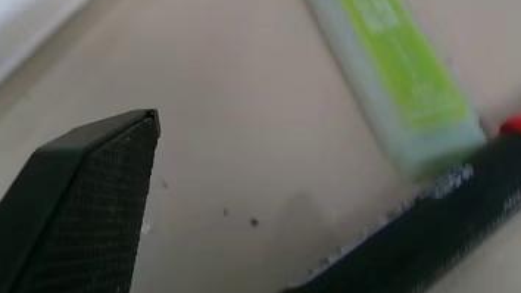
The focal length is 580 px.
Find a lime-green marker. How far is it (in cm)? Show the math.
Location: (376, 30)
Edge pixels: (331, 51), (405, 6)
Span in pixels = √((405 - 331)² + (51 - 6)²) = 87 px
Physical span ≈ 2.7 cm
Distance from the camera = focal length × physical span / span in pixels = 580 × 2.7 / 87 = 18.0 cm
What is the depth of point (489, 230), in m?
0.145
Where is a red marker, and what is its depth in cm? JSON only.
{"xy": [405, 274], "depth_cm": 13.3}
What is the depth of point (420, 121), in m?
0.163
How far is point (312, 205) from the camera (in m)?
0.152
